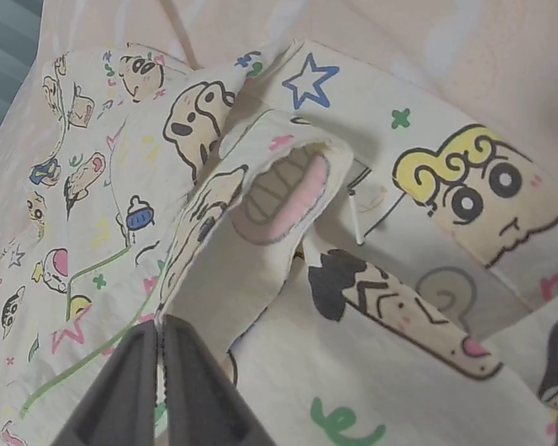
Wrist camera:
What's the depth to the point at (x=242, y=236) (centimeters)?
around 10.8 centimeters

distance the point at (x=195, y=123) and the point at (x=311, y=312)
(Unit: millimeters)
around 88 millimeters

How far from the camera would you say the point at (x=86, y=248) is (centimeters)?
around 19.7 centimeters

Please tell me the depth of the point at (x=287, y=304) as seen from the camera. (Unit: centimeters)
around 11.0 centimeters

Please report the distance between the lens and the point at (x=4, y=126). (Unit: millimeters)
around 745 millimeters

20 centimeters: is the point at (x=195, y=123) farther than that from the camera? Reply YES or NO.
NO

